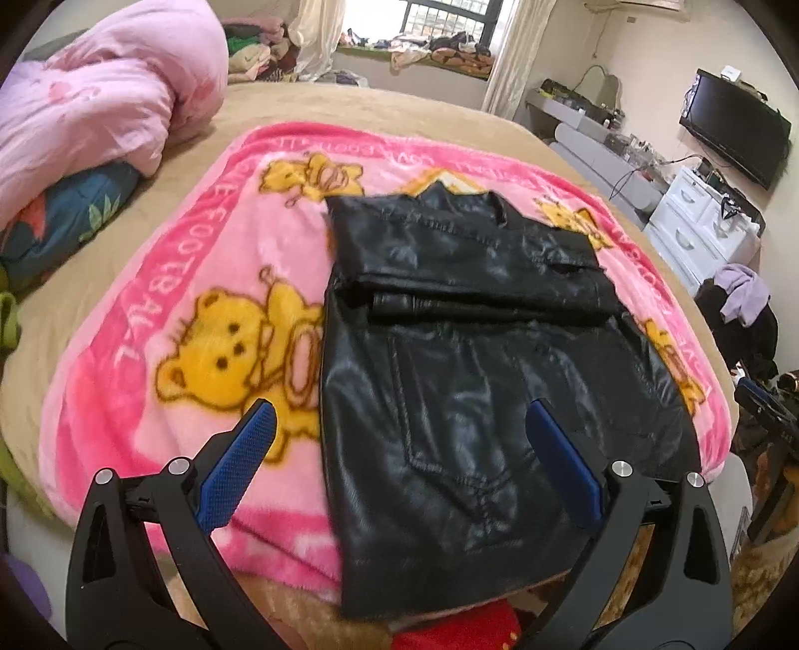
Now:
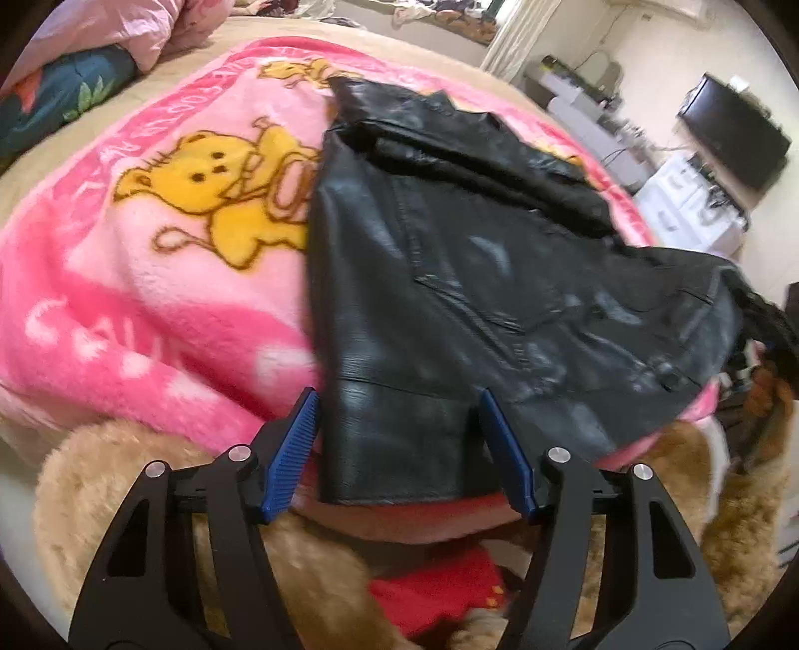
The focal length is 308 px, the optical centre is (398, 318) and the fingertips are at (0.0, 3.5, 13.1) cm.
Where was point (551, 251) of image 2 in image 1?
[540, 379]
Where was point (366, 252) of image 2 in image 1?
[364, 446]
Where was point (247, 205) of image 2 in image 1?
[269, 392]
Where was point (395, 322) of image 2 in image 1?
[385, 510]
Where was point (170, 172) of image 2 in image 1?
[197, 358]
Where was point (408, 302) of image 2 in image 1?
[396, 489]
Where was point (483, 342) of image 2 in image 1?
[454, 505]
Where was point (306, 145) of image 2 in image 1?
[310, 302]
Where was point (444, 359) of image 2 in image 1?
[420, 528]
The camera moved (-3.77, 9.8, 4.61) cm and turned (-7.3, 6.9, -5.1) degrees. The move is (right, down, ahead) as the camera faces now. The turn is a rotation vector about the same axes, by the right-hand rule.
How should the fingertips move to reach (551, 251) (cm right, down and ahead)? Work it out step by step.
Same point in image 1: (540, 379)
Lens distortion: too large to triangulate
Depth ≈ 26.7 cm
Right of the camera ≈ 14.7 cm
Down from the camera ≈ -6.4 cm
Offset = (right, down, depth) − fingertips = (14.7, -6.4, 26.7) − (0.0, 3.5, 13.1) = (14.7, -9.9, 13.6) cm
Between the fingers? no
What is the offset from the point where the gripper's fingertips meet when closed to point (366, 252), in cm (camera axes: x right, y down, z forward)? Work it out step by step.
Same point in image 1: (364, 446)
Lens distortion: too large to triangulate
Depth ≈ 15.9 cm
Right of the camera = (x − centre x) × depth / focal length = (366 − 398) × 15.9 / 308 = -1.7 cm
Down from the camera = (y − centre y) × depth / focal length = (252 − 318) × 15.9 / 308 = -3.4 cm
Offset = (right, down, depth) − fingertips = (-1.7, -3.4, 15.9) − (0.0, 3.5, 13.1) = (-1.7, -6.9, 2.8) cm
Between the fingers? no
